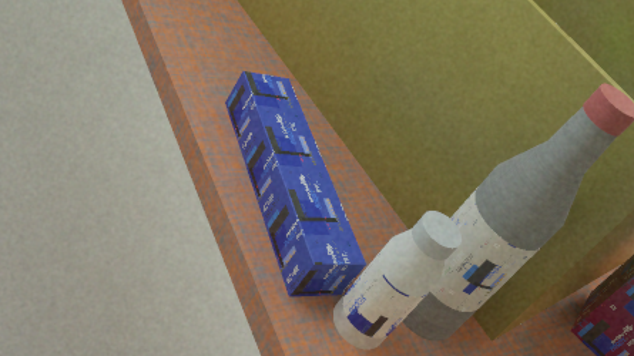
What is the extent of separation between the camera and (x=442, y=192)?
1.990ft

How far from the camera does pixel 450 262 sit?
0.520 m

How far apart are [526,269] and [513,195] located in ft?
0.351

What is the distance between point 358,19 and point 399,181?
0.489 feet

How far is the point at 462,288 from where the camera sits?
523mm

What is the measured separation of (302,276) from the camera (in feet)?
1.683

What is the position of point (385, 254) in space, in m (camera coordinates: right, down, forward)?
(0.046, 0.050, 0.489)

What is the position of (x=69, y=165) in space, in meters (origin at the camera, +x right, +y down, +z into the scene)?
(-0.486, -0.026, 1.497)

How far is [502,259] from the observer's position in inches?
19.66

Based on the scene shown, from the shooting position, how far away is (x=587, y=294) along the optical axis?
27.64 inches

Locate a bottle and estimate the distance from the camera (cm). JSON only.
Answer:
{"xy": [519, 212], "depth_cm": 47.5}

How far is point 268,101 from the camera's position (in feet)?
1.967

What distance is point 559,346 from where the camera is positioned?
629 millimetres
